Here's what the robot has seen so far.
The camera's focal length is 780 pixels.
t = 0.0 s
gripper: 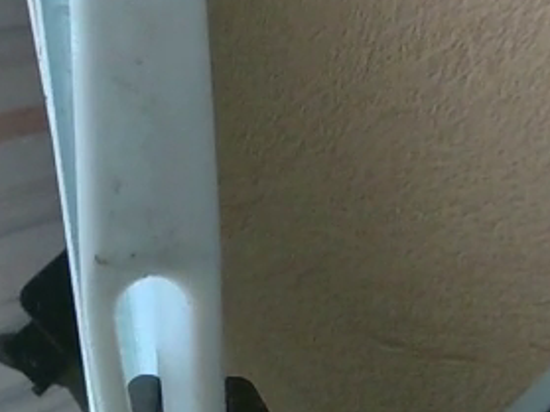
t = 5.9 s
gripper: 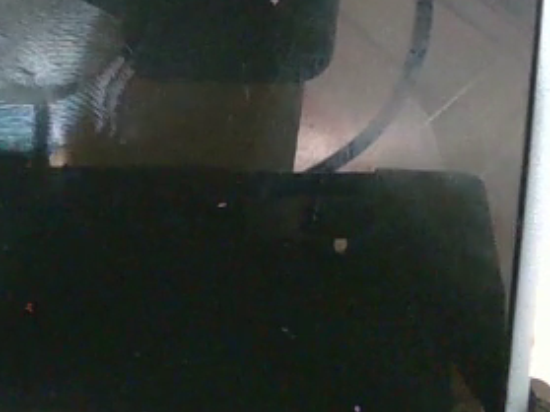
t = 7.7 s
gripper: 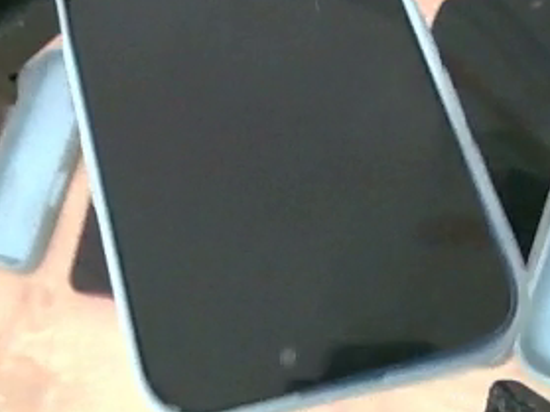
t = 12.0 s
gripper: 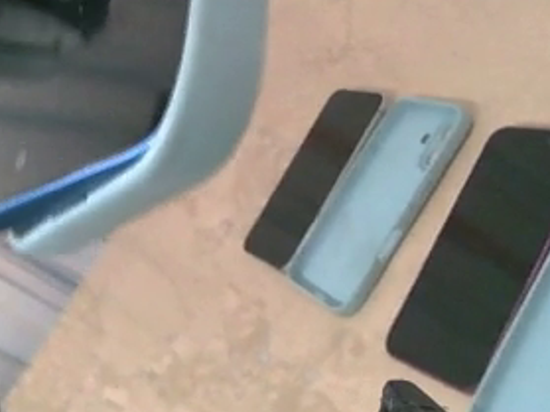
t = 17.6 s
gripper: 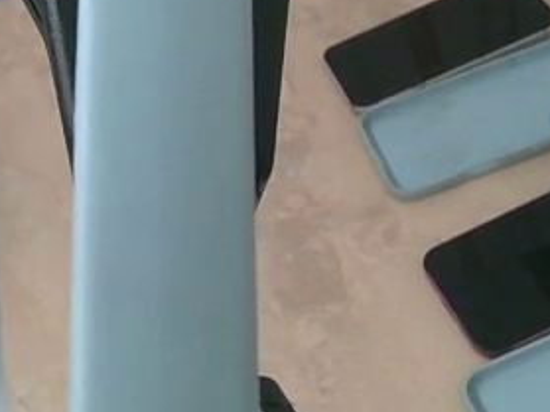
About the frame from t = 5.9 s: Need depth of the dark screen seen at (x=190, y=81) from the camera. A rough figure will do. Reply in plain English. About 75 mm from the camera.
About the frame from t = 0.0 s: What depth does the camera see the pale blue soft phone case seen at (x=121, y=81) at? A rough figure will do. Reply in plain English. Estimated at 62 mm.
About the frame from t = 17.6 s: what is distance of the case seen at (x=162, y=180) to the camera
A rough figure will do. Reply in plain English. Close to 62 mm.
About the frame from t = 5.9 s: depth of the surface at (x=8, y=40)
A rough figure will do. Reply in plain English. Roughly 72 mm.
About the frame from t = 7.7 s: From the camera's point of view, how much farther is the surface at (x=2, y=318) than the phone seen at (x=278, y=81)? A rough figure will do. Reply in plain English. Depth difference is 292 mm.
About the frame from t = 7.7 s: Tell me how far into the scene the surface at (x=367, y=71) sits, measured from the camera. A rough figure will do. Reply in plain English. It's roughly 155 mm from the lens.
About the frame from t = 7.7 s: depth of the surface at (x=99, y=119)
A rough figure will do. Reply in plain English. The depth is 159 mm.
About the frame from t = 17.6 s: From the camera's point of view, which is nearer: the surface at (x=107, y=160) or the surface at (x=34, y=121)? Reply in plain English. The surface at (x=107, y=160) is closest.
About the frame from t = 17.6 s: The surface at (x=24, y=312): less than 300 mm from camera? No.
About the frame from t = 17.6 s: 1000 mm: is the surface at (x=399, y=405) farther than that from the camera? No.
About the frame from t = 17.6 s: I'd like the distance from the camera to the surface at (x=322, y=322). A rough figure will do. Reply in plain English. 443 mm or so.
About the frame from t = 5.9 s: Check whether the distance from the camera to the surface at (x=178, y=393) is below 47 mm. No.
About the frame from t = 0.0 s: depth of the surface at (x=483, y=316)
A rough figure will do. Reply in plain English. 91 mm, roughly.
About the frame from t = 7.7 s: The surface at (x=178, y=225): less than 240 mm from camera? Yes.
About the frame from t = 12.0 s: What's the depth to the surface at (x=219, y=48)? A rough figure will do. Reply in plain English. Close to 94 mm.
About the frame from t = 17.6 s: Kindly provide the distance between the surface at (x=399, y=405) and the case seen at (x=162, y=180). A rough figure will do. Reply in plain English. Just about 367 mm.
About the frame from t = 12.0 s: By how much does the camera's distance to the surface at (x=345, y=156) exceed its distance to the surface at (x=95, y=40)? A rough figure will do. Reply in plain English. My estimate is 447 mm.
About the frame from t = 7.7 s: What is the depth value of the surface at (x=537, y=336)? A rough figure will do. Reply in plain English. Roughly 276 mm from the viewpoint.
